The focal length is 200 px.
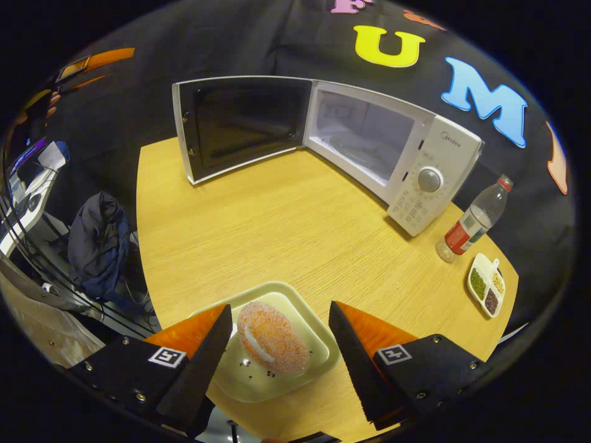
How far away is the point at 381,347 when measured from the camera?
80 millimetres

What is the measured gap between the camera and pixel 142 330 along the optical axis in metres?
0.703

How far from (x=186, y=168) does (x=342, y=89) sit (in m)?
0.393

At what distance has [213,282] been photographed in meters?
0.266

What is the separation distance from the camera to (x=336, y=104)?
42.4 centimetres

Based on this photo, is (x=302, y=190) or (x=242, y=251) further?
(x=302, y=190)

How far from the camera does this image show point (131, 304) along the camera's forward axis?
0.719 m

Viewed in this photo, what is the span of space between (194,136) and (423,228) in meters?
0.482

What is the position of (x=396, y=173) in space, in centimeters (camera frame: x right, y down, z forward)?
(20.4, -11.0, 35.3)

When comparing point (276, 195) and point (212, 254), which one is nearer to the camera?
point (212, 254)

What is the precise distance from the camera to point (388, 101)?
27.3 centimetres

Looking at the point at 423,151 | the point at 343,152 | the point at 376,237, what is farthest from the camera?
the point at 343,152

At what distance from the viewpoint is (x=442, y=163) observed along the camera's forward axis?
23.7 centimetres

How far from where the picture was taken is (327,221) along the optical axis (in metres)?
0.376

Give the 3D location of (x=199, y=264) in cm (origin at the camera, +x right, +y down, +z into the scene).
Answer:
(-15.2, 7.7, 28.2)

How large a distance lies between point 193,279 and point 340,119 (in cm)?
54.0

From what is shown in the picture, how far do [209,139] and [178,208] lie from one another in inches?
6.81

